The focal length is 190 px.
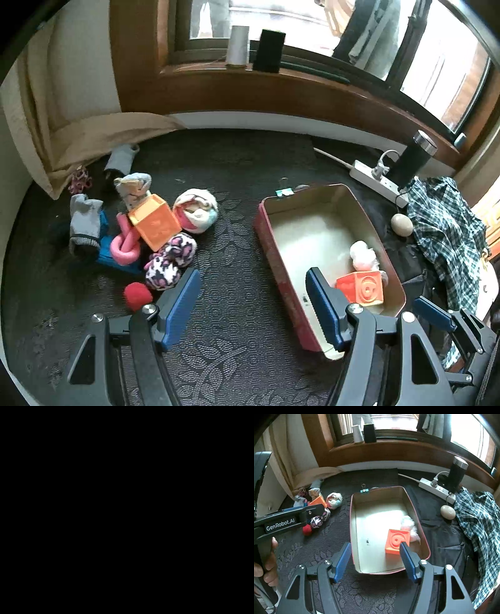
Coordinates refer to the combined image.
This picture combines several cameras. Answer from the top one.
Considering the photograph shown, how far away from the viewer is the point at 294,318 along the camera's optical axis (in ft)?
0.735

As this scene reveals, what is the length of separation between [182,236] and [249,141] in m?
0.289

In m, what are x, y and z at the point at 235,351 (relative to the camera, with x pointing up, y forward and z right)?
(-0.174, 0.211, -0.022)

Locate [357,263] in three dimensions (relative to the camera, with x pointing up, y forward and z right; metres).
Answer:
(-0.071, 0.275, 0.171)

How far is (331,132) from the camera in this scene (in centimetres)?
48.9

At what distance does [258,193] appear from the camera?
35.0cm

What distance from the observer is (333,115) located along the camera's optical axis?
1.449 feet

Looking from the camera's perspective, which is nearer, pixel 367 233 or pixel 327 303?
pixel 327 303

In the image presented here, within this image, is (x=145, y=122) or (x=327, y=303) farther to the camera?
(x=145, y=122)

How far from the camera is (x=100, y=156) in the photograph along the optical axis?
33.8 cm

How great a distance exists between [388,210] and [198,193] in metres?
0.426

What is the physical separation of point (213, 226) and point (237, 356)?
199mm

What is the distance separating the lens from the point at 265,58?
0.301 metres

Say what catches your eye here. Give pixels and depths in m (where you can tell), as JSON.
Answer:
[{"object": "orange cube", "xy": [362, 287], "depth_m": 0.223}, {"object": "curtain", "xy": [62, 137]}, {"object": "red tin", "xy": [280, 274], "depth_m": 0.239}, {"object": "pink knot toy", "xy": [125, 246], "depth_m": 0.218}, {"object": "spotted sock ball", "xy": [170, 259], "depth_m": 0.235}, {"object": "pale sock ball", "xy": [362, 256], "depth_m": 0.272}]

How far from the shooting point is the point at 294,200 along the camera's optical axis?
1.009 feet

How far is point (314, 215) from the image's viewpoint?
13.35 inches

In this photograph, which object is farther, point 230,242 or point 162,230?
point 230,242

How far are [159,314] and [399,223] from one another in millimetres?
462
